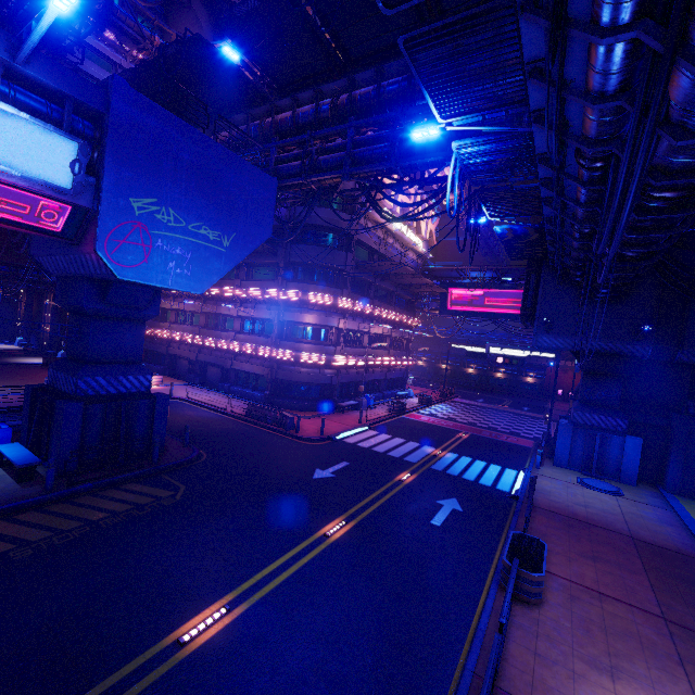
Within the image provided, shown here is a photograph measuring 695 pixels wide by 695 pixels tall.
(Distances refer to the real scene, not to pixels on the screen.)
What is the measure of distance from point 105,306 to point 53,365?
141 inches

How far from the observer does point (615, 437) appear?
65.7 feet

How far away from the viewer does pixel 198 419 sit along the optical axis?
74.2ft

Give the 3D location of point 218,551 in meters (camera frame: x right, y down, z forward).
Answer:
(-3.70, 5.85, 9.99)

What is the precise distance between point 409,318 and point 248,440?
2467 cm

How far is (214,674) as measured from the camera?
6.50 metres

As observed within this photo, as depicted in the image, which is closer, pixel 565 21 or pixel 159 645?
pixel 565 21

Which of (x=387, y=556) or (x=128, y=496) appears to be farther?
(x=128, y=496)

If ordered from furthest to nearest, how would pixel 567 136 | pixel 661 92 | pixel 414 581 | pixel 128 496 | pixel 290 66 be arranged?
pixel 290 66 → pixel 128 496 → pixel 414 581 → pixel 567 136 → pixel 661 92

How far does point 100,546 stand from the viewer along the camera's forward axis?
9570 millimetres

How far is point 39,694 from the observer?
5824mm

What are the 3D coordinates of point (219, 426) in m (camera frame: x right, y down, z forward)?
(-8.00, 4.93, 21.78)

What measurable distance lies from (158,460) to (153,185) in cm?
1111

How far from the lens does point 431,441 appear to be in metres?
24.2

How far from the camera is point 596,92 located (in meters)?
6.25

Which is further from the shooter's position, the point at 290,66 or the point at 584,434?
the point at 584,434

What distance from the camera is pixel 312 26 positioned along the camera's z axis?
14562 millimetres

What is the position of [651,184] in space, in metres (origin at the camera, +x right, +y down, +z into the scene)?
(6.60, -3.55, 7.56)

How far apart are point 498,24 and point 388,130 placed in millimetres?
5425

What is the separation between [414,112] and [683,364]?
2054 centimetres

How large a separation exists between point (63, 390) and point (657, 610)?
21.0 metres

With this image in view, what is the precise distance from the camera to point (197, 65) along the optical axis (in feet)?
57.8

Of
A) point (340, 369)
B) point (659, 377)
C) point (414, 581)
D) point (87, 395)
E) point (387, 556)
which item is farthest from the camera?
point (340, 369)
